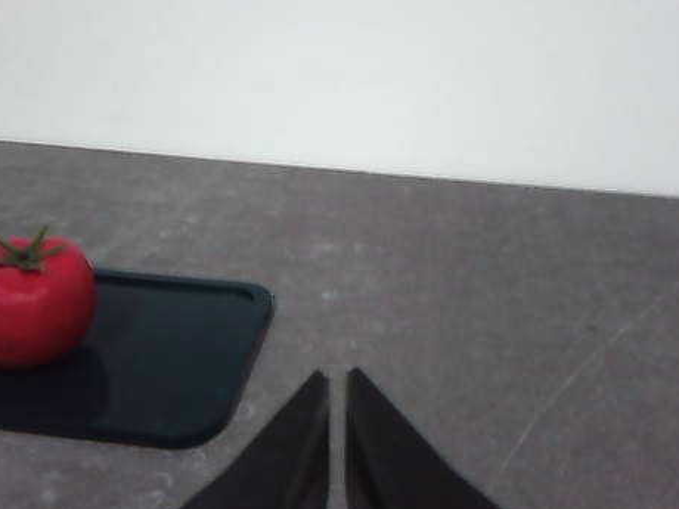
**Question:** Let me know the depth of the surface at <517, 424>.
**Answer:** approximately 38.0 cm

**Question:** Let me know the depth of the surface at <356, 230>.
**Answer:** approximately 59.9 cm

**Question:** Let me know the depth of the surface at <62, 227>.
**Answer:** approximately 57.2 cm

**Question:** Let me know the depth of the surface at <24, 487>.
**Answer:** approximately 32.1 cm

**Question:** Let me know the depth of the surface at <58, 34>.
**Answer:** approximately 71.2 cm

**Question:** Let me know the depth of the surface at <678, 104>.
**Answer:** approximately 68.0 cm

